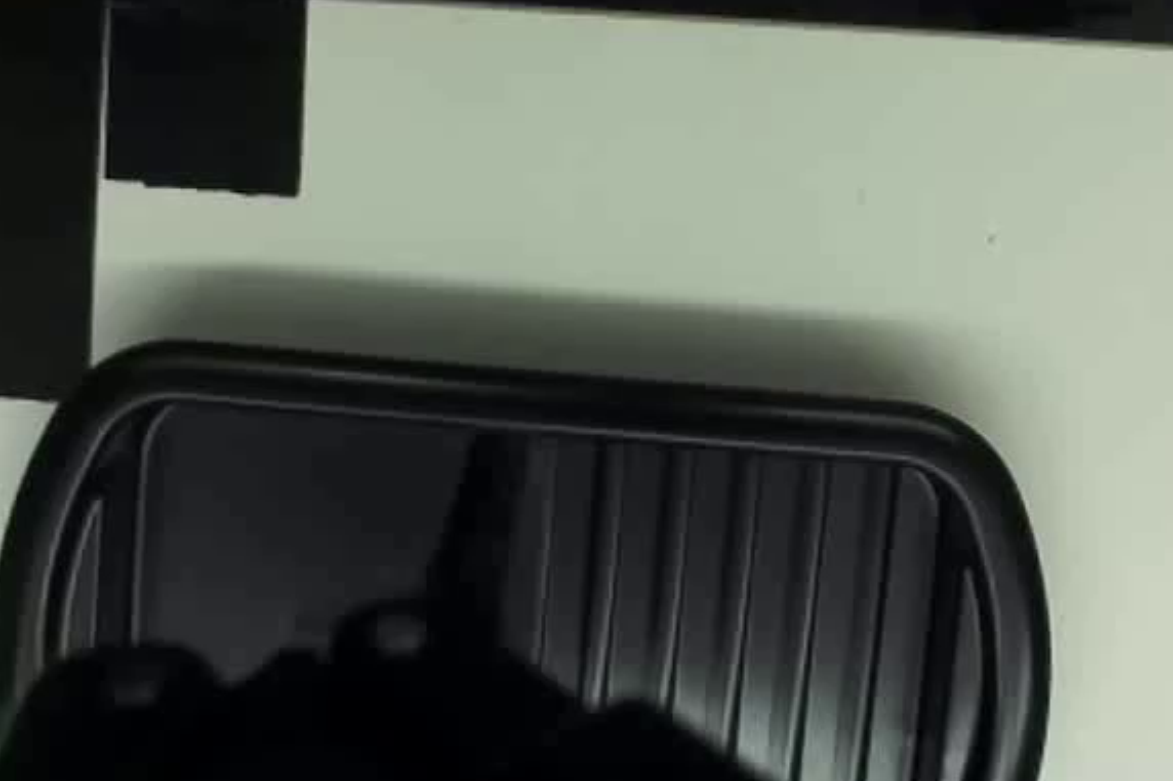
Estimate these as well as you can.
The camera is 38.2 cm above the work surface.
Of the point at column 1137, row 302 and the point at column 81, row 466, the point at column 81, row 466 is higher.
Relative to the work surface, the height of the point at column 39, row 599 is 2.8 cm.
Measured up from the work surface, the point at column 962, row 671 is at 1.9 cm.
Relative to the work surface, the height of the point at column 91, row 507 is 2.0 cm.
